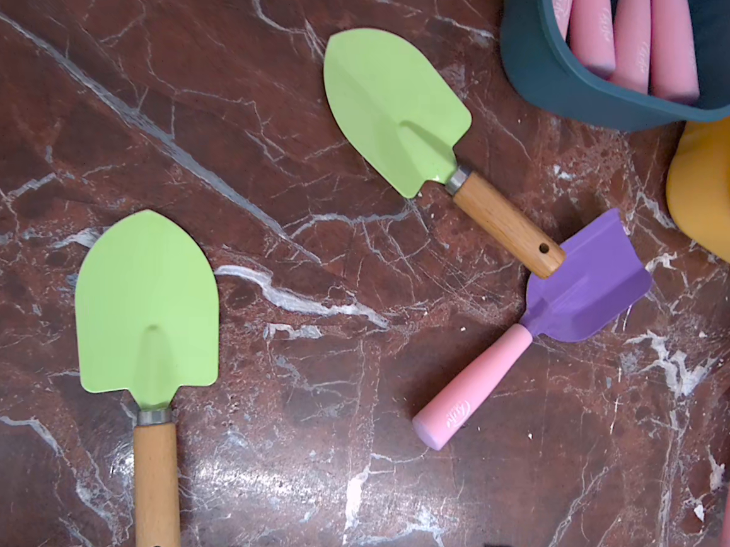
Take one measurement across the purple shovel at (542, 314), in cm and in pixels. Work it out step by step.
Physical size ≈ 18.4 cm
Edges: (431, 400), (632, 247)
Size in the image = √((632 - 431)² + (400 - 247)²) = 253 px
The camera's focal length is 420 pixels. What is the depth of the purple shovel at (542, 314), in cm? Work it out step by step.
Distance = focal length × physical size / size in the image = 420 × 18.4 / 253 = 30.5 cm
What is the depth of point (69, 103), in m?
0.23
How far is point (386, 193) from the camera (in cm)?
27.8
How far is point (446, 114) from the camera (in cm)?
27.6
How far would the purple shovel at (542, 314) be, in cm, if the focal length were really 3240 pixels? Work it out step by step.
Distance = focal length × physical size / size in the image = 3240 × 18.4 / 253 = 235.6 cm
